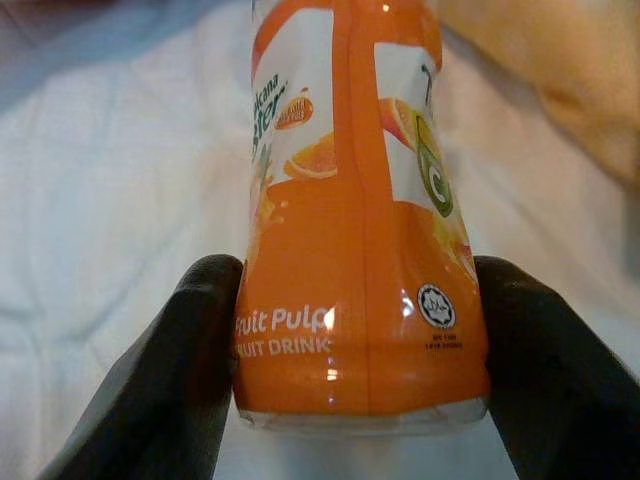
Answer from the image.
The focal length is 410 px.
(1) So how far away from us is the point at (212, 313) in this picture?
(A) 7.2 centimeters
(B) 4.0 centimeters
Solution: (A) 7.2 centimeters
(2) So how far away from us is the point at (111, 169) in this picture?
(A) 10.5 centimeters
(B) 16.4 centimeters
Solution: (B) 16.4 centimeters
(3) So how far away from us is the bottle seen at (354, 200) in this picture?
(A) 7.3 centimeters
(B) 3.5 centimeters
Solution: (A) 7.3 centimeters
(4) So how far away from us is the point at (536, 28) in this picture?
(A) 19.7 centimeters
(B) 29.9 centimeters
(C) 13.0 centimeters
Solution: (C) 13.0 centimeters
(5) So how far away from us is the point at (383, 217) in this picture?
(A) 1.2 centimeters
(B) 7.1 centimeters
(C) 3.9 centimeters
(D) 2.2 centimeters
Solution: (B) 7.1 centimeters
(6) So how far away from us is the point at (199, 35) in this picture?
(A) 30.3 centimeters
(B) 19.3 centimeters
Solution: (B) 19.3 centimeters
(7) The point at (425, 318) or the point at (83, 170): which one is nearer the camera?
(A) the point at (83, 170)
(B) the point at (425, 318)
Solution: (B) the point at (425, 318)
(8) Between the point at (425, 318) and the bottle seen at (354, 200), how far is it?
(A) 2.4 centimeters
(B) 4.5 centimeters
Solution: (A) 2.4 centimeters
